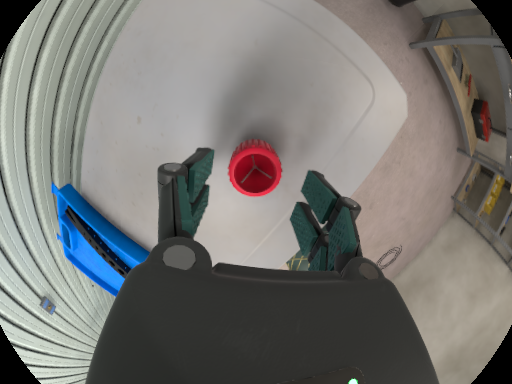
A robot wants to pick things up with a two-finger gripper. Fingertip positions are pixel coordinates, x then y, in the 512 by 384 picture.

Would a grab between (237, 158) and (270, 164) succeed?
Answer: No

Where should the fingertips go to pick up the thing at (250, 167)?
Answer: [[220, 165], [286, 161]]

